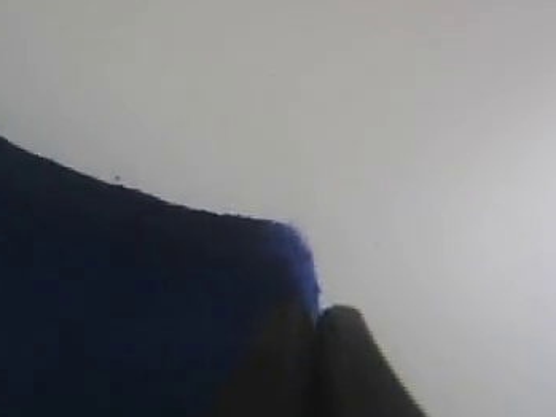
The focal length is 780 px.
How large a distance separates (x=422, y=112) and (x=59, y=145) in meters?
0.17

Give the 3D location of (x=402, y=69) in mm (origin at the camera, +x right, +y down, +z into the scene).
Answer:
(60, -68, 376)

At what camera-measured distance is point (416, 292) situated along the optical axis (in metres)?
0.33

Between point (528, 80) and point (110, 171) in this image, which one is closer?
point (110, 171)

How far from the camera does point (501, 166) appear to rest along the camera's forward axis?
0.37 metres

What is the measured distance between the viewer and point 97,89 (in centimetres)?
32.6

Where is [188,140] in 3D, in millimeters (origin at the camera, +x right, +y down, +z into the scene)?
(-37, -28, 330)

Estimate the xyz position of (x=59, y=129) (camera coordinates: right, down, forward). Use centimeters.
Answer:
(-8.7, -3.2, 31.5)

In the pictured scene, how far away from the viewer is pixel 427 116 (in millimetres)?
370

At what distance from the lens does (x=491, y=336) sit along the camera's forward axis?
13.22 inches

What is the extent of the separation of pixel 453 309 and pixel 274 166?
0.10 m

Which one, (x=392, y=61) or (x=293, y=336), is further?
(x=392, y=61)

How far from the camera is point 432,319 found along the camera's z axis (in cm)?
33.1

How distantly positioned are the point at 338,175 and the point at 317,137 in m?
0.02

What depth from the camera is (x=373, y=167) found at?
13.80 inches

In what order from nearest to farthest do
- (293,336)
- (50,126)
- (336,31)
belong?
(293,336)
(50,126)
(336,31)

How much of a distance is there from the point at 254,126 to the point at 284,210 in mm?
40

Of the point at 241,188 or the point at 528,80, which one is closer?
the point at 241,188

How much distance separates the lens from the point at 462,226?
0.35 meters

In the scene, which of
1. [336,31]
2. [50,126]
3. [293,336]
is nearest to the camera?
[293,336]

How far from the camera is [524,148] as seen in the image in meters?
0.38

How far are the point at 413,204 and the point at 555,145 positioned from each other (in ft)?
0.29

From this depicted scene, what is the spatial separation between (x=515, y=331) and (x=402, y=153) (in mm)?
92
